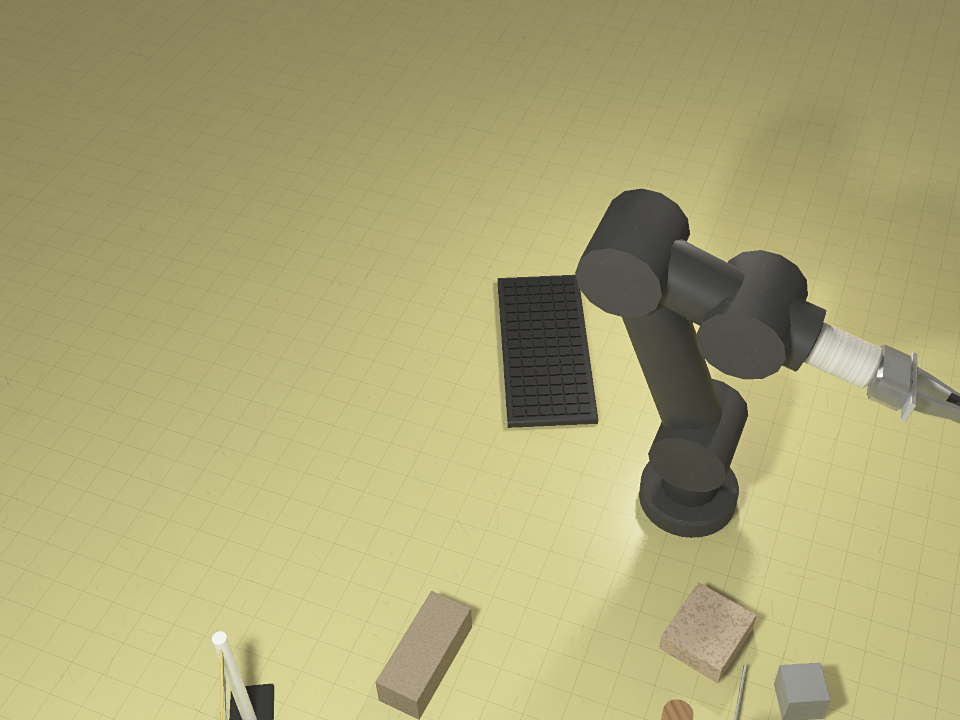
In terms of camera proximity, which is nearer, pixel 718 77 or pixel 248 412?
pixel 248 412

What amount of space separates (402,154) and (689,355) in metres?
0.917

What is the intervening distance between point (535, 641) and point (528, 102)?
113.2 centimetres

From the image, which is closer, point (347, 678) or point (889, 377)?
point (889, 377)

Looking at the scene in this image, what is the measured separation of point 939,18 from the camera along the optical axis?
2.387 meters

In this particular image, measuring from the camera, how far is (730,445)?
145.7 cm

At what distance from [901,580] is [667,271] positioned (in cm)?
55.2

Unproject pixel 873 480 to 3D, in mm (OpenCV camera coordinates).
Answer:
(540, 165, 1617)

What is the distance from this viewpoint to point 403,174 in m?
2.090

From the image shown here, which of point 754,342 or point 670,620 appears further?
point 670,620

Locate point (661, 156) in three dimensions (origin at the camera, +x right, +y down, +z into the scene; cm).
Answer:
(32.5, -36.4, 210.7)

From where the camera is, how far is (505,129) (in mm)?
2172

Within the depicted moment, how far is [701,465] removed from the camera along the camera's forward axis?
145.5cm

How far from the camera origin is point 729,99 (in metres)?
2.218

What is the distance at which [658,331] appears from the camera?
134.9 centimetres

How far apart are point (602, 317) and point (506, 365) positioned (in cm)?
18.8

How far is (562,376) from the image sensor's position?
5.704ft
